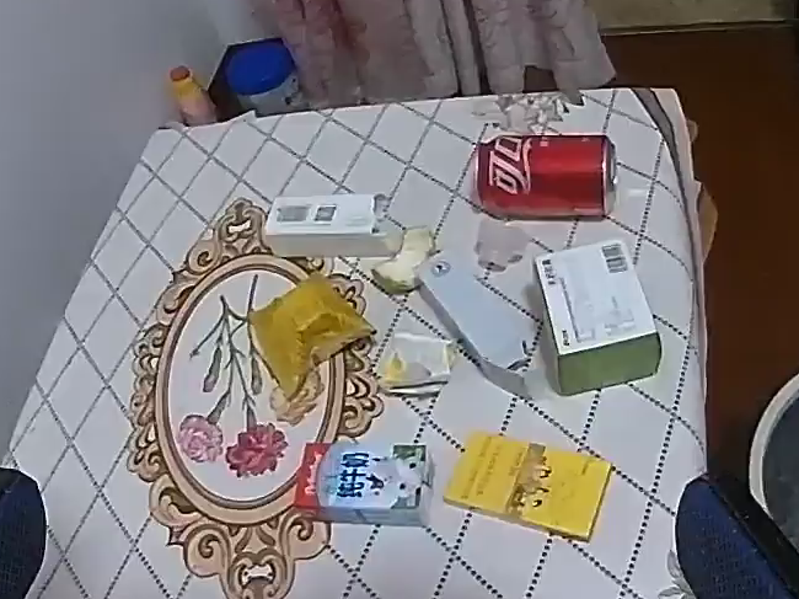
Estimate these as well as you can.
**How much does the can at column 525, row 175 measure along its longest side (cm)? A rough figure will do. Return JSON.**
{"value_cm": 11}

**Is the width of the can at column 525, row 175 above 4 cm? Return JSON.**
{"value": true}

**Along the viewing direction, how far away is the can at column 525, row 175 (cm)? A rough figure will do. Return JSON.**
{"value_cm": 58}

